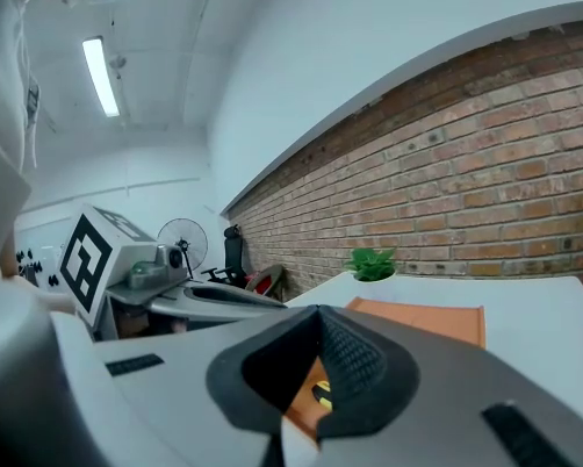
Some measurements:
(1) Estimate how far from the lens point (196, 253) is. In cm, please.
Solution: approx. 274.0 centimetres
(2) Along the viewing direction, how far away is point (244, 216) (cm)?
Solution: approx. 235.4 centimetres
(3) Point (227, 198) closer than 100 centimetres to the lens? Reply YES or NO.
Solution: NO
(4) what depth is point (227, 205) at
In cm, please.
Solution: approx. 243.4 centimetres
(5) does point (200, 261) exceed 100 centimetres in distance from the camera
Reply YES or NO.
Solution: YES
